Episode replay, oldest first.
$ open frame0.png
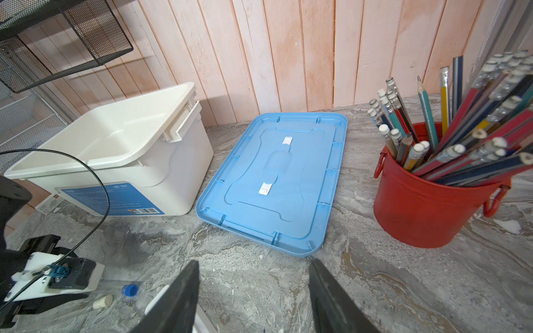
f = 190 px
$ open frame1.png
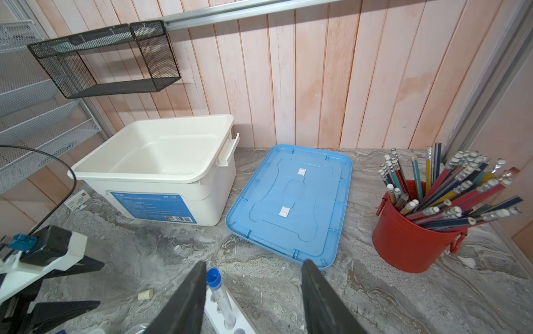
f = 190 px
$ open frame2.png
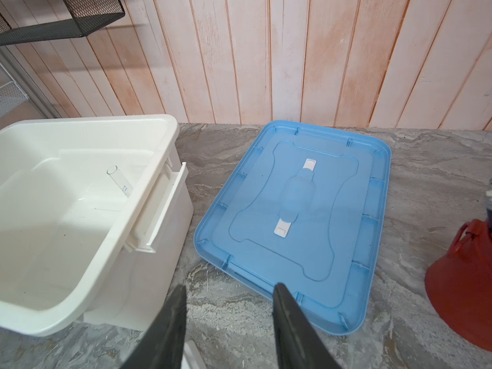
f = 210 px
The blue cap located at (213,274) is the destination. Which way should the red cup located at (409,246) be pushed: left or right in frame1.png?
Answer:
left
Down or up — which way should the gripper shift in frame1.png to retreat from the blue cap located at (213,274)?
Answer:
up
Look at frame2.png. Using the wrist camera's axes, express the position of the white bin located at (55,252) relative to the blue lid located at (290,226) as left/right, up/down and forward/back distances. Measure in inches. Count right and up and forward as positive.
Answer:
(-16.2, -2.2, 2.2)
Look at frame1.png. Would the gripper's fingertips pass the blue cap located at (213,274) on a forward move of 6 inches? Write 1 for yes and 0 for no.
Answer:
1
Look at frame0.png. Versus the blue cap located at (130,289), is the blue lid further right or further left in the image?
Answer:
right
